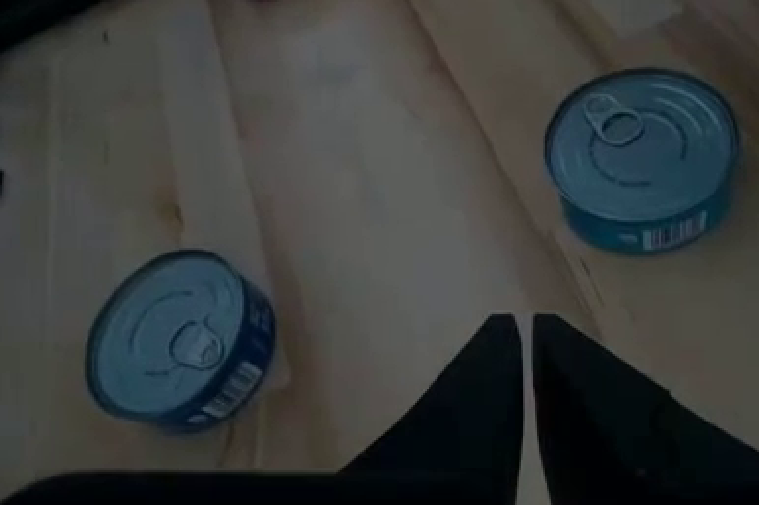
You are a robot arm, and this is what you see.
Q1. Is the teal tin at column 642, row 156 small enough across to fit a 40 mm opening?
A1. Nope.

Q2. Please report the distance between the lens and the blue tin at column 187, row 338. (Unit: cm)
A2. 29.8 cm.

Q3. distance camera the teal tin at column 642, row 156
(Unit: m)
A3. 0.285 m.

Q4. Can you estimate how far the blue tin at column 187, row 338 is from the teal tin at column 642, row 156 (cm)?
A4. 22.6 cm.

